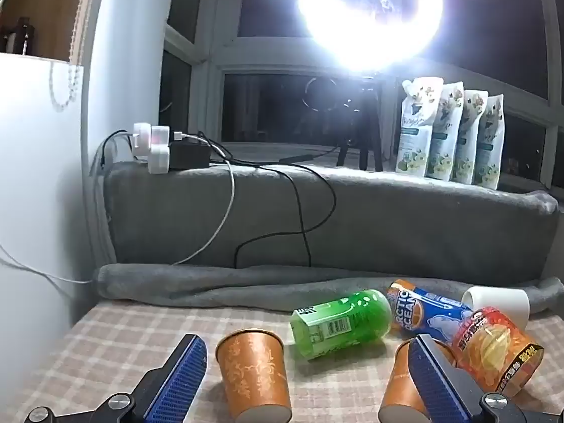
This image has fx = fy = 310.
[request] Would the green bottle @ (357, 319) go between two walls 100 millimetres apart? Answer in JSON.
[reply] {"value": true}
[request] the orange paper cup @ (247, 355) vs the green bottle @ (357, 319), which is further away
Answer in JSON.
[reply] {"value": "green bottle"}
[request] Find the depth of the white roll @ (510, 301). I need it in millimeters. Answer in JSON.
[reply] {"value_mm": 374}
